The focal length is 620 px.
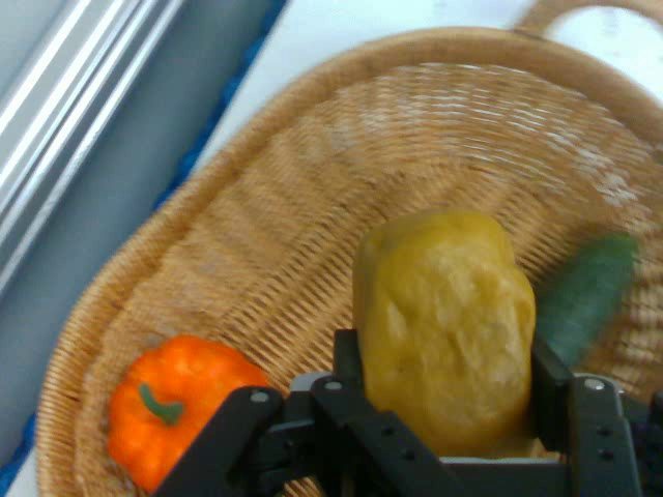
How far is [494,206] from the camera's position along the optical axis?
37.3 cm

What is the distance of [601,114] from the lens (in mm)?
344

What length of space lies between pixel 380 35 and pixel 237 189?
15.7cm

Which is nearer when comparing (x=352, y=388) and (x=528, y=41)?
(x=352, y=388)

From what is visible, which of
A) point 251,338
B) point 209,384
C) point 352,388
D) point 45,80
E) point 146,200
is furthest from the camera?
point 146,200

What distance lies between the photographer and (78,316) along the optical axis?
0.315 metres

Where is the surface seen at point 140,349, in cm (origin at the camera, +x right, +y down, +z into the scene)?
(-10.5, 5.6, 34.4)

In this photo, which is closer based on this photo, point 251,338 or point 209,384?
point 209,384

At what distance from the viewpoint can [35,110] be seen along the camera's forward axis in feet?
1.380

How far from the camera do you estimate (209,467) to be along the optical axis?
10.8 centimetres

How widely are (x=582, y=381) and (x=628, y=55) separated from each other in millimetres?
336

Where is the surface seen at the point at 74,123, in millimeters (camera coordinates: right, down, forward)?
(-176, -85, 431)

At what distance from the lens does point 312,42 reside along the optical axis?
0.428 metres

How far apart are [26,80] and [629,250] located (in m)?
0.388

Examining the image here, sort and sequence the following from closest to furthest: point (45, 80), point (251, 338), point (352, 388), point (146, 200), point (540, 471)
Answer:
1. point (540, 471)
2. point (352, 388)
3. point (251, 338)
4. point (45, 80)
5. point (146, 200)

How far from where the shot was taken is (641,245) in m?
0.340

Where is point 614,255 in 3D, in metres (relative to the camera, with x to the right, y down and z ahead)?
(0.147, 0.004, 0.330)

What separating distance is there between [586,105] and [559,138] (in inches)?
0.90

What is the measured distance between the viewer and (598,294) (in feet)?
1.046

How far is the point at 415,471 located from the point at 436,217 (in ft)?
0.275

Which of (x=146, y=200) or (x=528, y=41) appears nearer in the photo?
(x=528, y=41)

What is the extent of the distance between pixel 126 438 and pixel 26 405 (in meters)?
0.343

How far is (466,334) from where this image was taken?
0.150m
